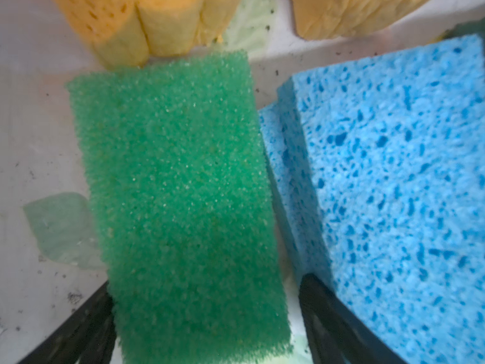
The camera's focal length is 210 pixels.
- Cutting the print down the middle and keeping only the left piece, would you still have most of the green sponge @ <167, 123>?
- Yes
- Would a person facing the camera see the blue sponge @ <378, 129> to the left of the green sponge @ <167, 123>?
- Yes
- If a tool sits on the left side of the blue sponge @ <378, 129> in the camera's view and pushes it sideways, will the blue sponge @ <378, 129> move away from the gripper?
- Yes
